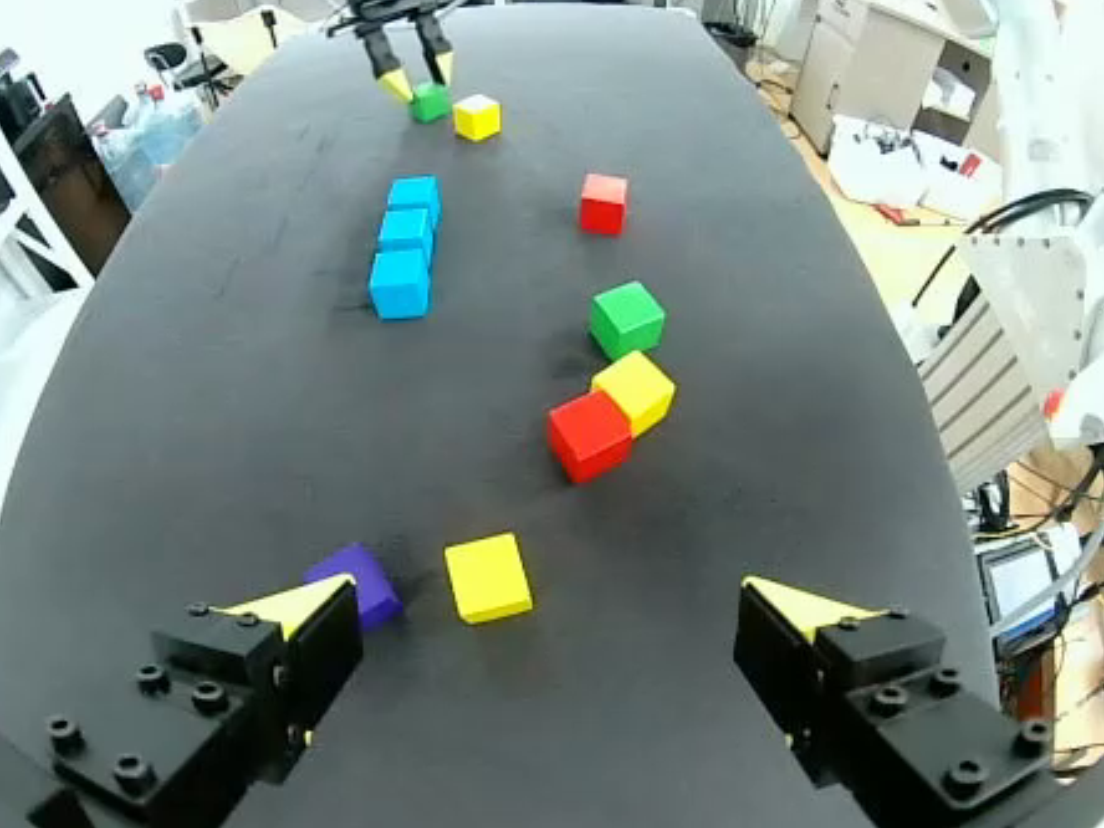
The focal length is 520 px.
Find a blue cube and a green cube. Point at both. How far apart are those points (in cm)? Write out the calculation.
Blue cube: pixel (399, 284), depth: about 29.5 cm
Green cube: pixel (625, 314), depth: about 28.2 cm
Difference across the image: about 13.1 cm
Depth difference = 29.5 - 28.2 = 1.3 cm
Total distance = sqrt(difference across the image^2 + depth difference^2) = sqrt(13.1^2 + 1.3^2) = 13.2 cm
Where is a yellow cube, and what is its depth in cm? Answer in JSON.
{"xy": [486, 568], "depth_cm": 21.1}
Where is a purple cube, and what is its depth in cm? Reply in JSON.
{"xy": [376, 595], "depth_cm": 20.3}
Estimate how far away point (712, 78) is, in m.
0.524
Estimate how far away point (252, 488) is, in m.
0.255
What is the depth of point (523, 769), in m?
0.186
